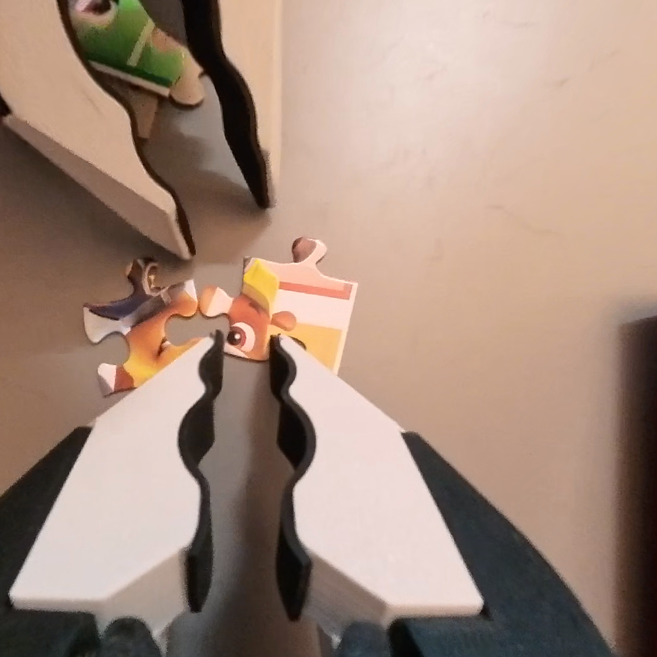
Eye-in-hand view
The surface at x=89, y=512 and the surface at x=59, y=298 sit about 4.2 in from each other.
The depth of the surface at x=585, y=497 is 6.3 in.
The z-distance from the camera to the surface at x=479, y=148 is 6.8 in.
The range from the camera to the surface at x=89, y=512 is 2.7 in.
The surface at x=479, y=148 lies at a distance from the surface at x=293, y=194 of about 2.4 in.
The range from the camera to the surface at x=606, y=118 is 7.0 in.
